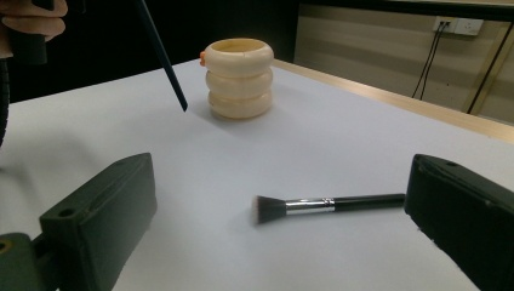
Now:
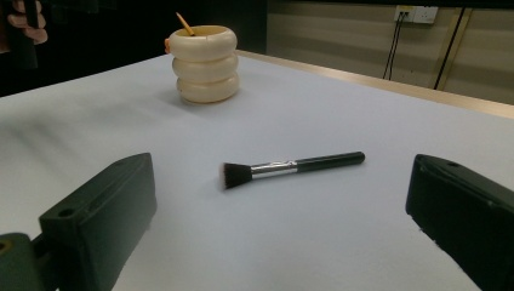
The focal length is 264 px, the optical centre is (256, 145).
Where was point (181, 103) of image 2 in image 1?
[211, 117]
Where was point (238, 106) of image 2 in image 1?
[270, 124]
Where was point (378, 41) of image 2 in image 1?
[413, 51]
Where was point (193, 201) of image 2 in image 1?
[223, 235]
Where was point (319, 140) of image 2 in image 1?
[357, 172]
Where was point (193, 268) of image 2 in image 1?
out of view
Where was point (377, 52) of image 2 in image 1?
[411, 63]
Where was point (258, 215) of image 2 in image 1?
[292, 259]
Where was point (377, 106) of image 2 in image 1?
[420, 136]
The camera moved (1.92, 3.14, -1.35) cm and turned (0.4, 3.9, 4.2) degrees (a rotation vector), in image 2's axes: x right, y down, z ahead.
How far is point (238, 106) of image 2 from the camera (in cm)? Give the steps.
Same point in image 1: (270, 124)
Lens distortion: small
With the camera's turn undone = (270, 124) rotated by (-0.4, -3.9, -4.2) degrees = (251, 126)
Shift in y = 126 - 106 = 20 px
Pixels from centre = 126 - 145 = -19 px
Depth = (focal length * move down - pixels from centre * move ahead) / shift = (264 * 3.14 - (-19) * (-1.35)) / 20 = (828.96 - 25.65) / 20 = 803.31 / 20 = 40.2 cm
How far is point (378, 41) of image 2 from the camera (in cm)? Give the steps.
Same point in image 1: (413, 51)
Lens distortion: small
With the camera's turn undone = (413, 51) rotated by (-0.4, -3.9, -4.2) degrees = (382, 46)
Shift in y = 46 - 41 = 5 px, too small to triangulate
Depth ≈ 136.3 cm
